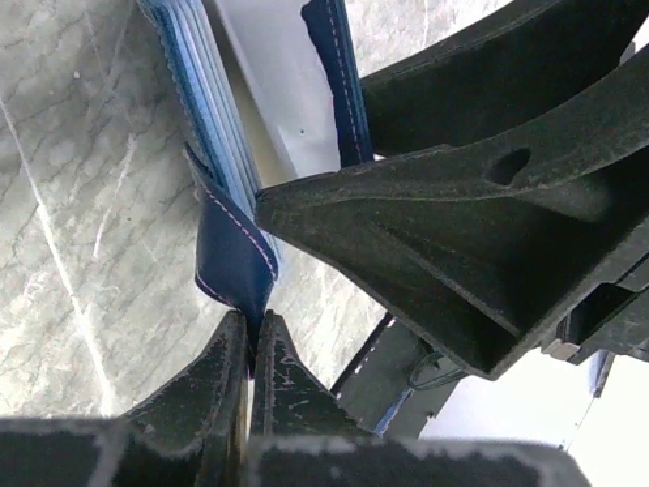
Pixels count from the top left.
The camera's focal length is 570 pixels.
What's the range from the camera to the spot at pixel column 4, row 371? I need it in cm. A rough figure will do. Around 18cm.
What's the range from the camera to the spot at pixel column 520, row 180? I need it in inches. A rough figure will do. About 4in from the camera.
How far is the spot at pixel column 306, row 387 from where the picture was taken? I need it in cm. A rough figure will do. I'd estimate 9cm.
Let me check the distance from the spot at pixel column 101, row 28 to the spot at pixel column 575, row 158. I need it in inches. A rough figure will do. 6in
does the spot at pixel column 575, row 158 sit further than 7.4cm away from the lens Yes.
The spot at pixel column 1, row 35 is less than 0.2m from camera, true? Yes.
